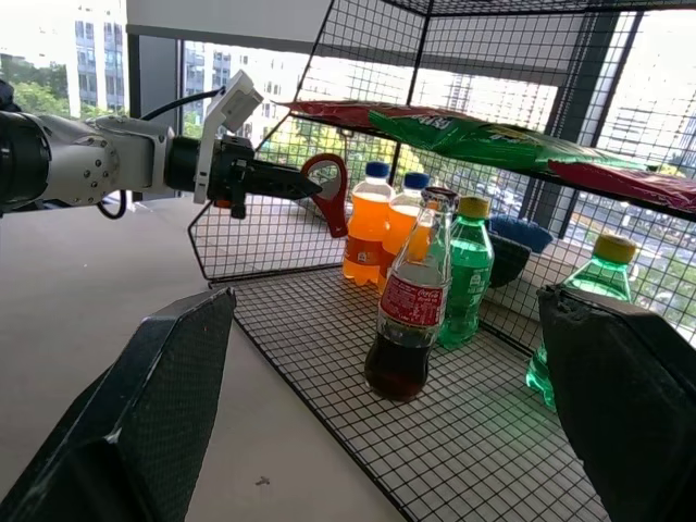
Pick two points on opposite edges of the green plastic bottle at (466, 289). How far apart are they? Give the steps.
Physical span ≈ 15.3 cm
Endpoints: (460, 346), (478, 198)
Span in pixels = sqrt((478 - 460)^2 + (346 - 198)^2) = 149 px
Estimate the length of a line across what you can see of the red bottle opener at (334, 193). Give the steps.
Physical span ≈ 3.3 cm
Endpoints: (314, 201), (346, 189)
Span in pixels = sqrt((346 - 314)^2 + (201 - 189)^2) = 34 px
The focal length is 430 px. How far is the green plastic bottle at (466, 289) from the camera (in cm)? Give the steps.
Depth = focal length * physical span / span in pixels = 430 * 15.3 / 149 = 44.2 cm
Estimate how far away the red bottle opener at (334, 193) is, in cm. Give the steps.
Depth = focal length * physical span / span in pixels = 430 * 3.3 / 34 = 41.7 cm
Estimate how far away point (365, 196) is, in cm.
52.3
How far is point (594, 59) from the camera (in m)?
0.681
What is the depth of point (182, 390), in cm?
7.2
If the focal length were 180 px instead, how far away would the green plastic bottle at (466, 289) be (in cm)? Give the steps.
Depth = focal length * physical span / span in pixels = 180 * 15.3 / 149 = 18.5 cm
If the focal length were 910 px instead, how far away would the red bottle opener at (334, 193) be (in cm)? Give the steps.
Depth = focal length * physical span / span in pixels = 910 * 3.3 / 34 = 88.3 cm
